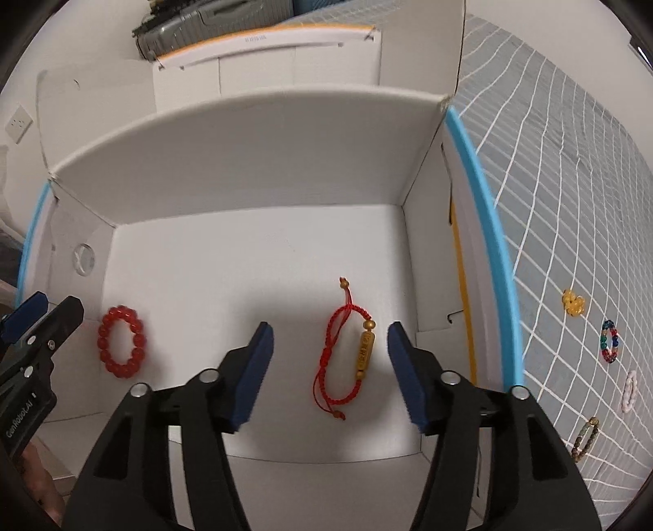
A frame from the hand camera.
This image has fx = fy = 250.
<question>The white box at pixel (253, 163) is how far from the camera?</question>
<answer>approximately 0.16 meters</answer>
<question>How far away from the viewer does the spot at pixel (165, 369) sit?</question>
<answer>approximately 0.17 meters</answer>
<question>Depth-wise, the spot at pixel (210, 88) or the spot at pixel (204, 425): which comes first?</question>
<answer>the spot at pixel (204, 425)</answer>
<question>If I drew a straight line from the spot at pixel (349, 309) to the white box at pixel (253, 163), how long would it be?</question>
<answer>approximately 0.13 meters</answer>
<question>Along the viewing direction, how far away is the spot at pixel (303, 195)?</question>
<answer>approximately 0.21 meters</answer>
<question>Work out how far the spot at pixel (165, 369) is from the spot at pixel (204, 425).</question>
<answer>approximately 0.18 meters</answer>
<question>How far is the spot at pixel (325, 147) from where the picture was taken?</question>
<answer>approximately 0.15 meters</answer>
